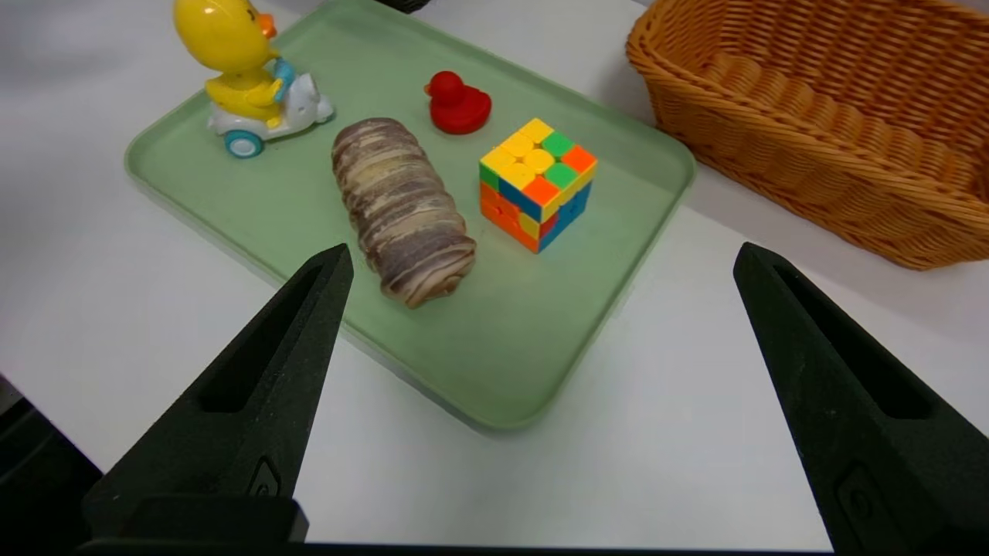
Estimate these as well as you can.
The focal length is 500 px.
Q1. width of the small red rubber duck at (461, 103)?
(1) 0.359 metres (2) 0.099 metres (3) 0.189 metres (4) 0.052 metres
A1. (4)

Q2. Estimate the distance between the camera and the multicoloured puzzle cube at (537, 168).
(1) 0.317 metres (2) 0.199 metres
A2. (1)

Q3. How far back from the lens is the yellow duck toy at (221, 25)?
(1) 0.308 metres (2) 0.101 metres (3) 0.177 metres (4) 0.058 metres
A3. (1)

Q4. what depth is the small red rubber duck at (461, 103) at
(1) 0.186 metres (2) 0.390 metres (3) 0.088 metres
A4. (2)

